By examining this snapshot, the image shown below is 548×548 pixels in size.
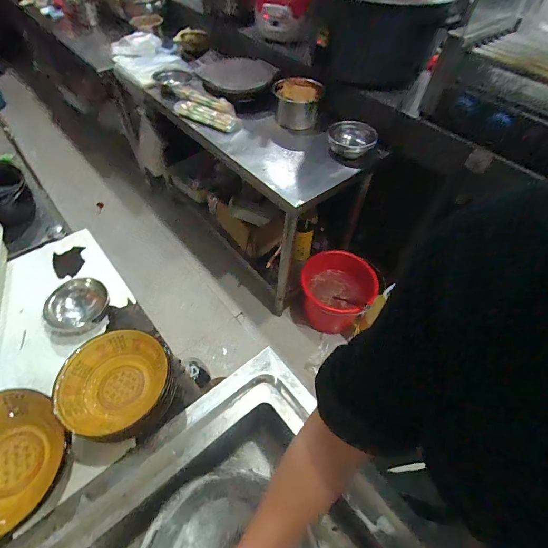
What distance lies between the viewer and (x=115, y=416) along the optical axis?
0.492m

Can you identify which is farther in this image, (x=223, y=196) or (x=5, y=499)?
(x=223, y=196)

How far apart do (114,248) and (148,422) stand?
1515 millimetres

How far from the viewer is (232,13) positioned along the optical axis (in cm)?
131.8

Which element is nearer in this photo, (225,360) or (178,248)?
(225,360)

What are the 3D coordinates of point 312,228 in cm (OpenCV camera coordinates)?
(17.9, -21.3, 148.8)

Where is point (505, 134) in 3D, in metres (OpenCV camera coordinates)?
(0.620, -0.375, 0.851)

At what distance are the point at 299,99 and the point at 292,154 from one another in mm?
208

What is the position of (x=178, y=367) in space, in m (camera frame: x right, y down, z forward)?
(-0.185, 0.181, 0.616)

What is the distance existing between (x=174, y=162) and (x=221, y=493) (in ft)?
4.771

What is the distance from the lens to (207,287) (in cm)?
159.3

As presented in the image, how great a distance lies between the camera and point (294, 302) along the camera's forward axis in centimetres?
152.9

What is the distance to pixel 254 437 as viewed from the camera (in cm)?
70.3

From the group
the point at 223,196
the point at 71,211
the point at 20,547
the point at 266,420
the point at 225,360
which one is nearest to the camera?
the point at 20,547

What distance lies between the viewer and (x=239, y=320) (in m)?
1.500

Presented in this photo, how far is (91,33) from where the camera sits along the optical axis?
1.601 metres

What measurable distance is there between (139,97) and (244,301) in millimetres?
1012

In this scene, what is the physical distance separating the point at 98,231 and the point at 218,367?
111.9 centimetres

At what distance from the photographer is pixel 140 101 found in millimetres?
1377

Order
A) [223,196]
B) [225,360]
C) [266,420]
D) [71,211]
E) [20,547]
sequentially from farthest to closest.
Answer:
[71,211]
[223,196]
[225,360]
[266,420]
[20,547]

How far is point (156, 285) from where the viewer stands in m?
1.636

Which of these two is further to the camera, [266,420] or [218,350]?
[218,350]

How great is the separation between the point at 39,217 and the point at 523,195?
5.320ft
